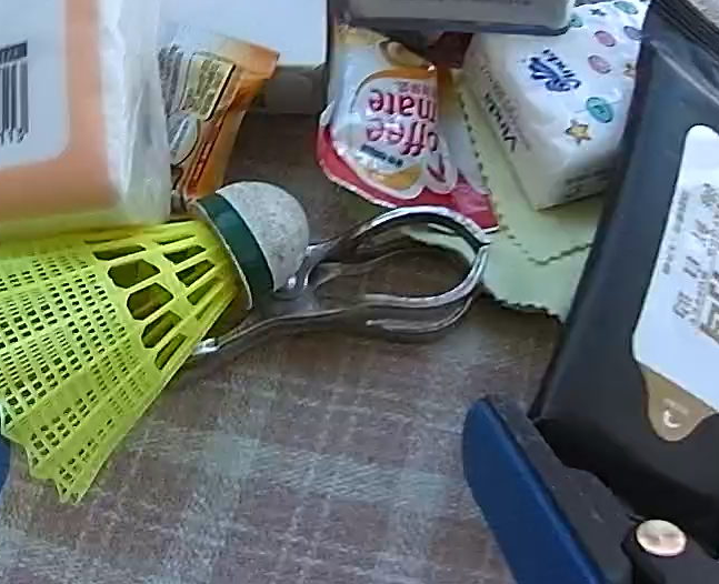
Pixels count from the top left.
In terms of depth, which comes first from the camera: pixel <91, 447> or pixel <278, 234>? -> pixel <91, 447>
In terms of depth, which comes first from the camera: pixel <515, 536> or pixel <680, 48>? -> pixel <515, 536>
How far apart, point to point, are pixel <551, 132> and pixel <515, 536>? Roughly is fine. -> around 5 inches
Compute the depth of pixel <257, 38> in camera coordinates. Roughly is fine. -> around 7 inches
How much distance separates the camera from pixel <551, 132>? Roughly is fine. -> around 7 inches
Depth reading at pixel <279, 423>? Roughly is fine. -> around 7 inches
